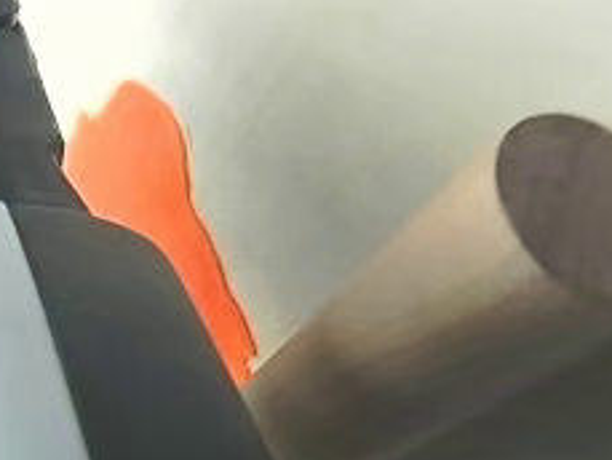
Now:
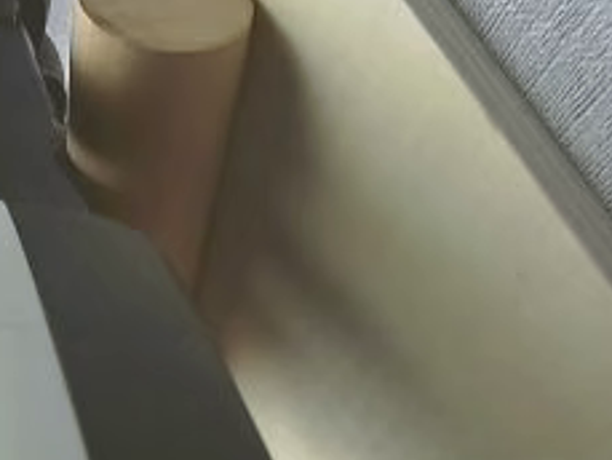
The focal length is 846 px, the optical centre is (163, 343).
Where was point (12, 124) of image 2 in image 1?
on the gripper
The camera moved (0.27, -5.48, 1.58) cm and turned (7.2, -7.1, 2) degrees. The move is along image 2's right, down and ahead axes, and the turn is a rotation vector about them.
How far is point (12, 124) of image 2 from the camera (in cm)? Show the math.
Same point in image 1: it moves with the camera, so can't triangulate
Depth ≈ 10.4 cm
